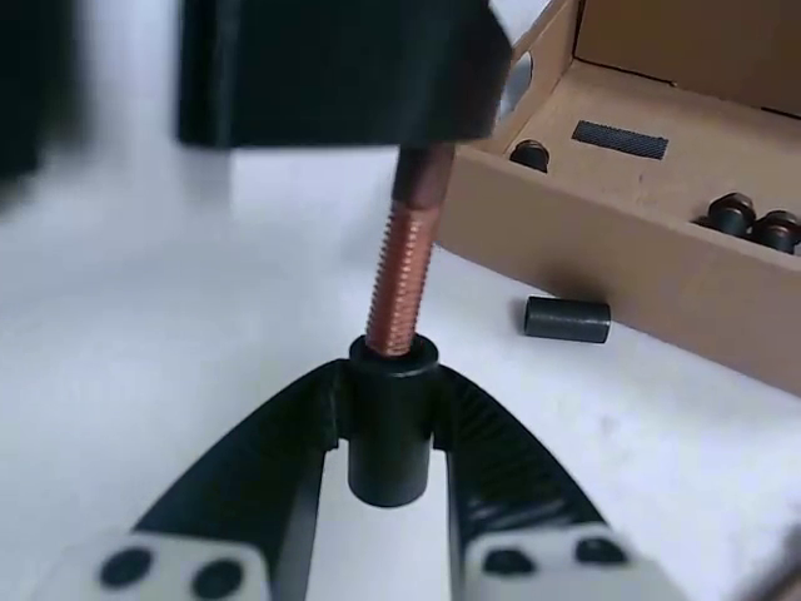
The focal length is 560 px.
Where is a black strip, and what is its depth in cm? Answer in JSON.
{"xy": [596, 134], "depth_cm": 32.3}
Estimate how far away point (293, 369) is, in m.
0.247
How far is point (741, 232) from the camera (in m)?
0.259
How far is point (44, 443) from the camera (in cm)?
23.3
